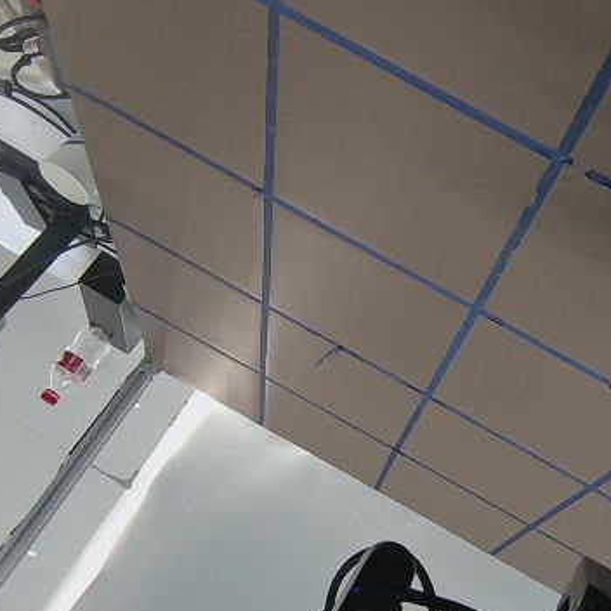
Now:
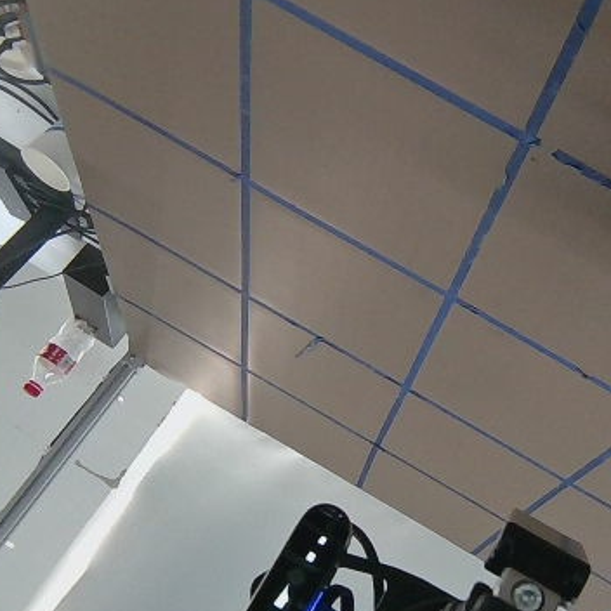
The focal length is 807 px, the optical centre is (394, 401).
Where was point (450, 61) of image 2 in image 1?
[483, 83]
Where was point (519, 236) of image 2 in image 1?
[549, 252]
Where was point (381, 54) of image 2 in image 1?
[411, 76]
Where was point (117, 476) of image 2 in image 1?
[130, 476]
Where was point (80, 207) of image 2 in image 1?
[97, 217]
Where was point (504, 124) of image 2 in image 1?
[536, 144]
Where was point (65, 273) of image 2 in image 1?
[81, 282]
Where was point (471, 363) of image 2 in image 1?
[495, 373]
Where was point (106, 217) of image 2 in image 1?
[125, 230]
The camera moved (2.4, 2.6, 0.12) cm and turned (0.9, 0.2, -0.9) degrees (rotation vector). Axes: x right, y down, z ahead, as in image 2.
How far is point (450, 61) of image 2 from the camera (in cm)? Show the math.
Match in image 1: (483, 83)
Lens distortion: small
Corrected for the turn = (483, 83) rotated by (-0.9, -0.2, 0.9) degrees = (484, 99)
Parallax in y = 99 - 61 = 38 px
Pixels from centre = 99 - 401 = -302 px
Depth = (focal length * move down - pixels from centre * move ahead) / parallax = (807 * 2.6 - (-302) * 0.12) / 38 = (2098.2 - (-36.24)) / 38 = 2134.44 / 38 = 56.2 cm
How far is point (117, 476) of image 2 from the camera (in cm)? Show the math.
Match in image 1: (130, 476)
Lens distortion: small
Corrected for the turn = (130, 476) rotated by (-0.9, -0.2, 0.9) degrees = (125, 485)
Parallax in y = 485 - 476 = 9 px, too small to triangulate
Depth ≈ 241.4 cm
